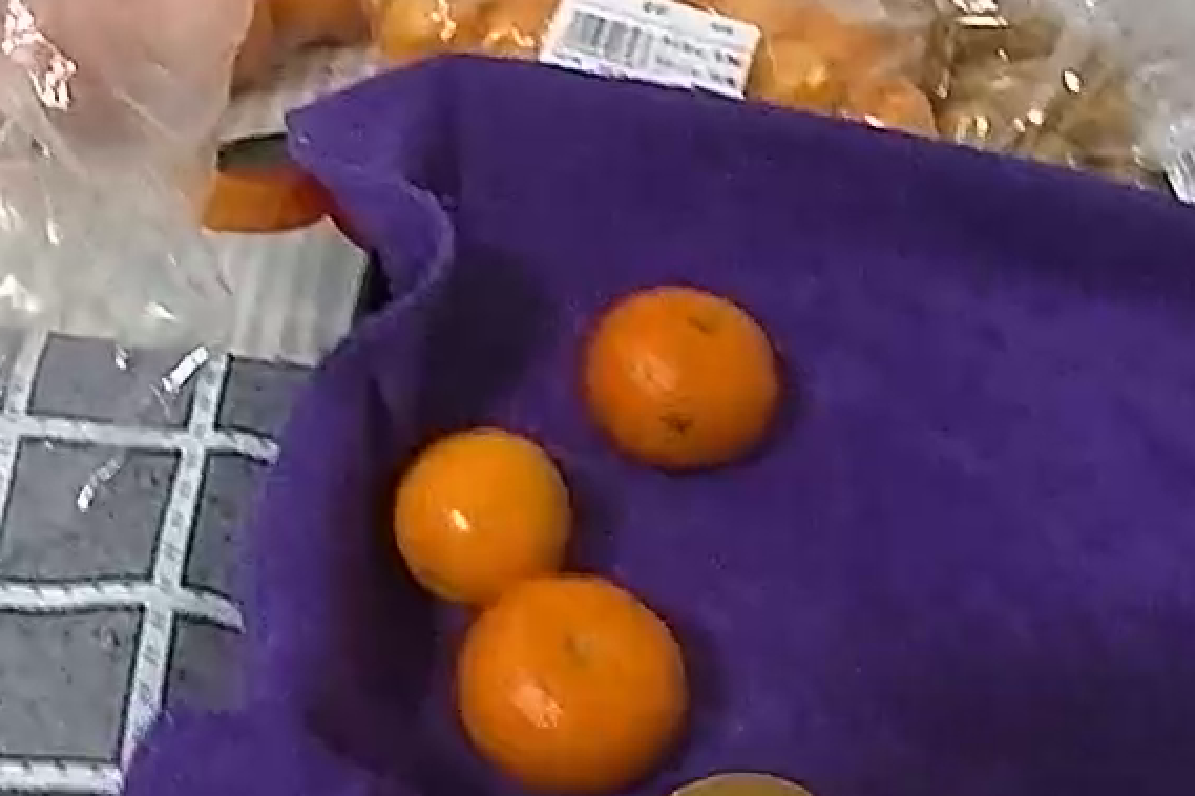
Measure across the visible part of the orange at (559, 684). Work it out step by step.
True size ≈ 3.9 cm
Edges: (456, 684), (685, 684)
Apparent size = 685 - 456 = 229 px
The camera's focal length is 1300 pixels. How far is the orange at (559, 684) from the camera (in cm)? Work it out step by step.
Depth = focal length · true size / apparent size = 1300 · 3.9 / 229 = 22.1 cm
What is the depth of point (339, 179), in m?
0.262
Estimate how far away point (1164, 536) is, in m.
0.309
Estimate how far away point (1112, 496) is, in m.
0.313
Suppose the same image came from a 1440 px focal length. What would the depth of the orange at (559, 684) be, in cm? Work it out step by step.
Depth = focal length · true size / apparent size = 1440 · 3.9 / 229 = 24.5 cm
